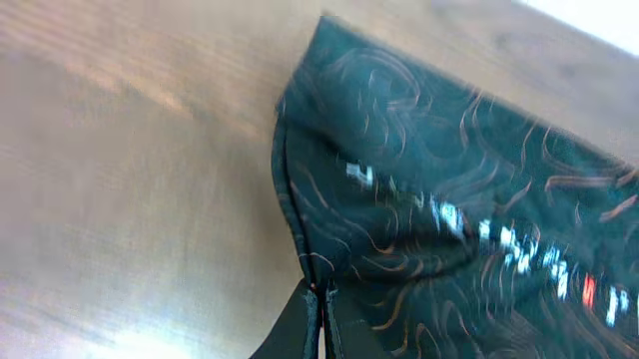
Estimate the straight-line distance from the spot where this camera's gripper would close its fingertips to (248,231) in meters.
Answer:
0.177

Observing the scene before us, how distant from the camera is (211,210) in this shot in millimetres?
259

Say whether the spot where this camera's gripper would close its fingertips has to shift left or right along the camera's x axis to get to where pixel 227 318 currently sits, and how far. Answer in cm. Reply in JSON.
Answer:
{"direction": "left", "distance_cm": 6.9}

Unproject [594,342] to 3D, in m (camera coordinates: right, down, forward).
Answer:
(0.260, 0.156, 0.306)

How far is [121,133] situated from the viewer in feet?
0.853

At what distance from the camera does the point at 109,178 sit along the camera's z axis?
247mm

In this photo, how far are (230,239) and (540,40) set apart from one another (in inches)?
18.89

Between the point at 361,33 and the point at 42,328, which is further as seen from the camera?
the point at 361,33

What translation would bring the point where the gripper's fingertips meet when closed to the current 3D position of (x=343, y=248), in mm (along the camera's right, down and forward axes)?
(19, 25, 178)

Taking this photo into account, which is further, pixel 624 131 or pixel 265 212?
pixel 624 131

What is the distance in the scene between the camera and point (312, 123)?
0.301 meters

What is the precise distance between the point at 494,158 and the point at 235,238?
27.7 centimetres

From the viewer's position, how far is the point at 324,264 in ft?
0.882

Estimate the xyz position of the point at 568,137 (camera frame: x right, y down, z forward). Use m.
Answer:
(0.302, -0.052, 0.393)

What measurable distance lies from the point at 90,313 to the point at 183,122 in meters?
0.157

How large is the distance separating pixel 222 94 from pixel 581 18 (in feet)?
1.722

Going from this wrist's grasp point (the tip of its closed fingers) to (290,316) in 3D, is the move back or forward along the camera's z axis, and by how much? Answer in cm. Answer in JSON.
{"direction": "back", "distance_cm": 2.6}

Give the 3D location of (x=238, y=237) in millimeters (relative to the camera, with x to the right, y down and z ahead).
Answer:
(-67, 46, 258)

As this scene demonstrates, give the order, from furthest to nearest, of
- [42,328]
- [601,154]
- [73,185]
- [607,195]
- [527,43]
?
[527,43], [601,154], [607,195], [73,185], [42,328]

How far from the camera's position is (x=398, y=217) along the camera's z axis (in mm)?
292

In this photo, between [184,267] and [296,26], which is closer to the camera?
[184,267]

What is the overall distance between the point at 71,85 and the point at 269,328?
0.251 meters

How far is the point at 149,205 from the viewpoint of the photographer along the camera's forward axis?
24.9 centimetres

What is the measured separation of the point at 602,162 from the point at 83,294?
0.544m

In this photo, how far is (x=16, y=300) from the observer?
0.210m

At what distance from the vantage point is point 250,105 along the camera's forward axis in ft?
0.975

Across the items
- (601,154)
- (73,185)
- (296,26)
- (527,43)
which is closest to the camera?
(73,185)
